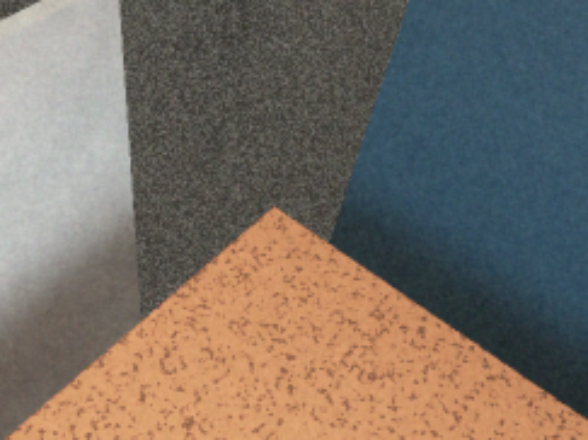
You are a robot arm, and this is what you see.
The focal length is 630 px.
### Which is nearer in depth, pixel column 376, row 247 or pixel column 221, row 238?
pixel column 376, row 247

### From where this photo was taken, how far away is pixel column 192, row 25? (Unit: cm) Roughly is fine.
192

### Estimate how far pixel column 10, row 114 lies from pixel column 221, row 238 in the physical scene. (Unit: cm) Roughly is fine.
94

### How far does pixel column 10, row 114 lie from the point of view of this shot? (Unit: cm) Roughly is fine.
50

